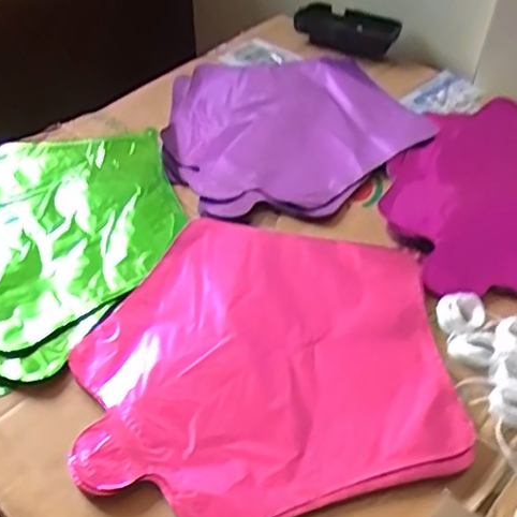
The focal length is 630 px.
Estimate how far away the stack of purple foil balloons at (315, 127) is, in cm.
58.7
